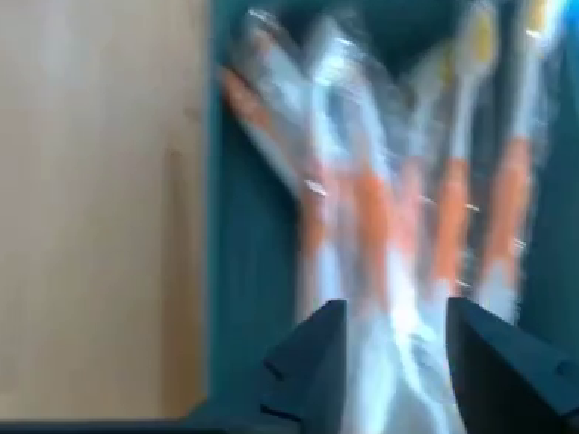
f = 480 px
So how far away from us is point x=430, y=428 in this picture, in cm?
Approximately 12.5 cm.

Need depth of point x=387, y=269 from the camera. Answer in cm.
Approximately 14.8 cm.

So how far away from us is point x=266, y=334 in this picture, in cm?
Approximately 18.7 cm.

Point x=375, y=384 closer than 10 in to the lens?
Yes.

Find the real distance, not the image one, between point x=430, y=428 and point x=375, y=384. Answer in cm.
Approximately 1.9 cm.

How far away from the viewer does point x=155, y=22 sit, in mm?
Approximately 214 mm.

